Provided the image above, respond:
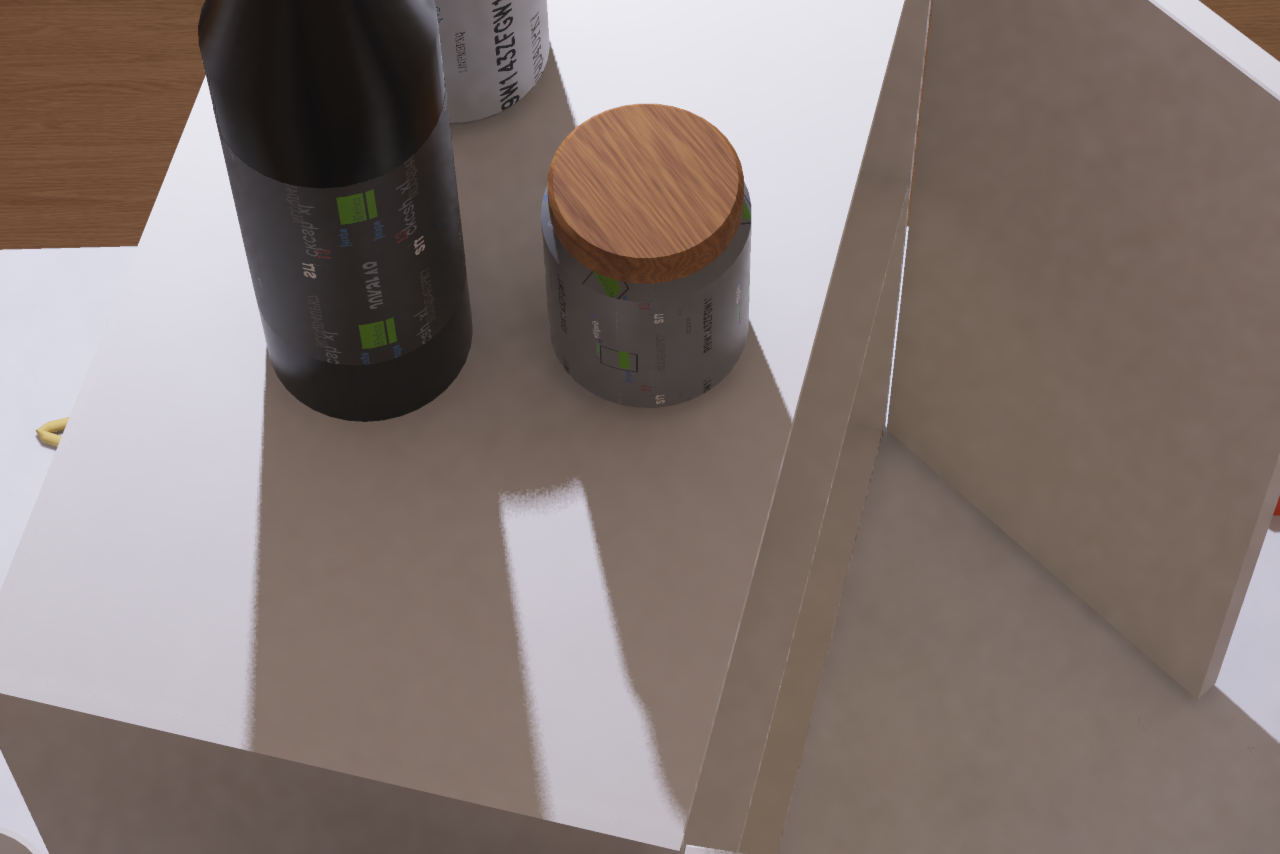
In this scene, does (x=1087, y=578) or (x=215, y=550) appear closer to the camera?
(x=215, y=550)

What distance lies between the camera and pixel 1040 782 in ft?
5.162

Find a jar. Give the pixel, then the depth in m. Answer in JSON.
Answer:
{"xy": [647, 255], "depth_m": 1.051}

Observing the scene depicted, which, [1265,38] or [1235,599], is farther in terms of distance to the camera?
[1265,38]

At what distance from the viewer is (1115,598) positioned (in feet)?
5.216

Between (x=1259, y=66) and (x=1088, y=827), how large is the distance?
0.491m

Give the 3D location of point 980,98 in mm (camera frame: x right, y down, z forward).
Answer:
(150, -144, 1373)

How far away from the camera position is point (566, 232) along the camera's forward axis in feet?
3.471

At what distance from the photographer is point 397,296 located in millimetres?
1067

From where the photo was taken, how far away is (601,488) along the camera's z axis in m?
1.118

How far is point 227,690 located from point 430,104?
22.3cm

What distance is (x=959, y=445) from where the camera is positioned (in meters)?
1.616

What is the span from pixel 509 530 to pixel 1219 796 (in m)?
0.588

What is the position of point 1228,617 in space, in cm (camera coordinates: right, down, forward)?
(28.6, 9.2, 151.6)

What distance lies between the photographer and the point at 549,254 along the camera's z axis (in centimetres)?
107.9

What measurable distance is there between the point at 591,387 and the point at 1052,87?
0.302 m

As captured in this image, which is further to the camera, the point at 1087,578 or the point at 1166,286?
the point at 1087,578

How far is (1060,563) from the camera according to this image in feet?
5.294
